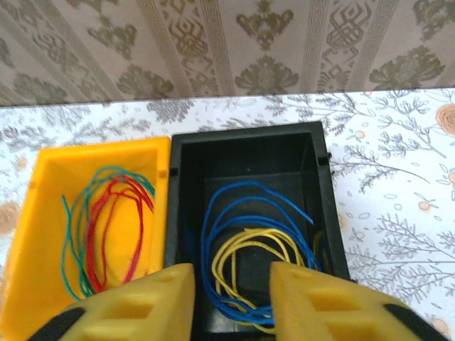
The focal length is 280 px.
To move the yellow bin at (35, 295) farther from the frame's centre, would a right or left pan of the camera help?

right

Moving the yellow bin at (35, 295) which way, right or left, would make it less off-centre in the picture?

right

